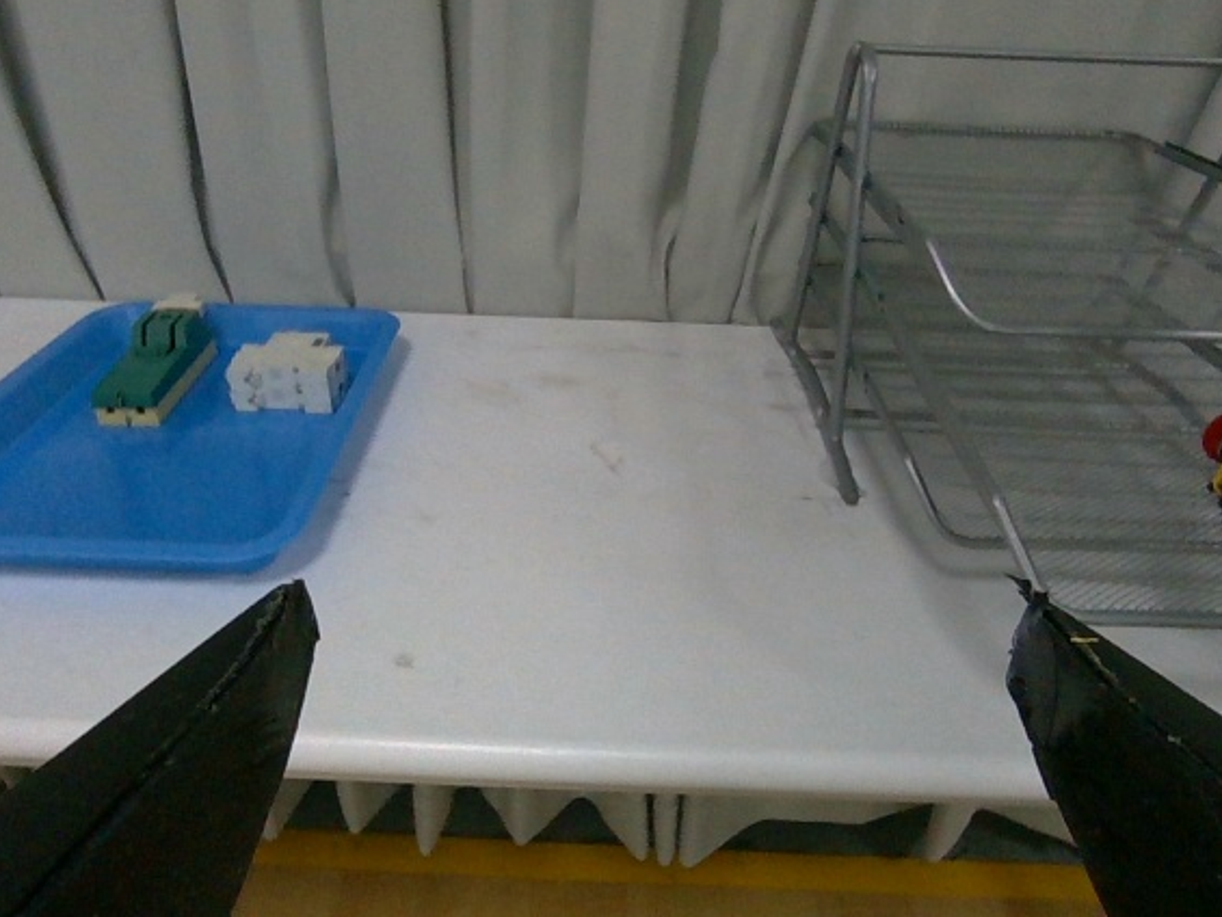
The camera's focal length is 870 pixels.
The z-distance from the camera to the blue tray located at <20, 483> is 55.9 centimetres.
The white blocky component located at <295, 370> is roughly 8.3 centimetres across.
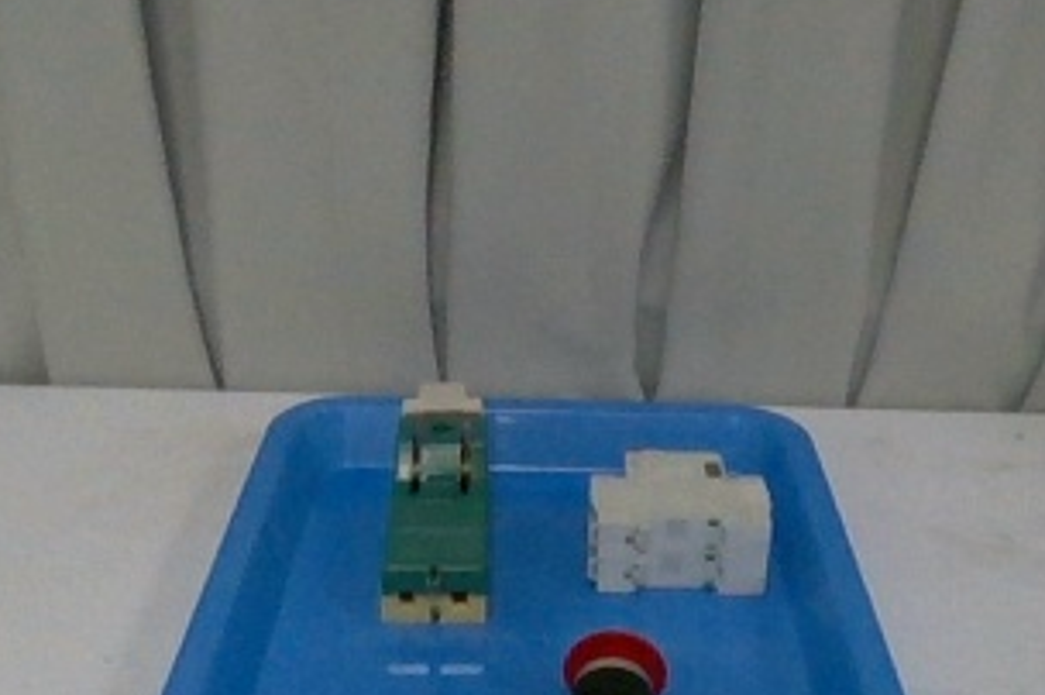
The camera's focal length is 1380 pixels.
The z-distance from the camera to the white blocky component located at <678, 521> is 57.8 centimetres.
